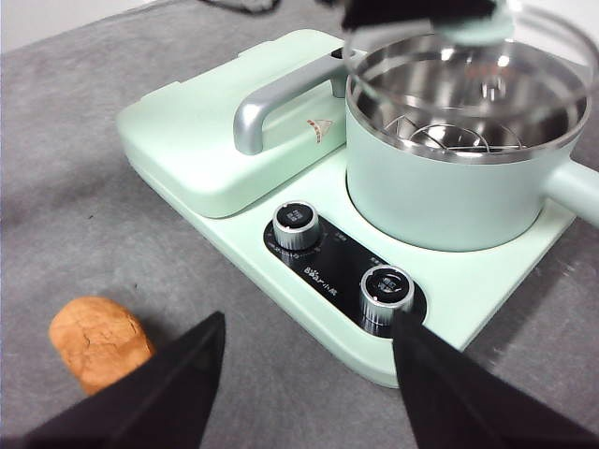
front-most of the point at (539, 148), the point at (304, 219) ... point at (539, 148)
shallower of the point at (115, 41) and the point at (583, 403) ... point at (583, 403)
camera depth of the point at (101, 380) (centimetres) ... 26.4
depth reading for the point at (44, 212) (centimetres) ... 43.5
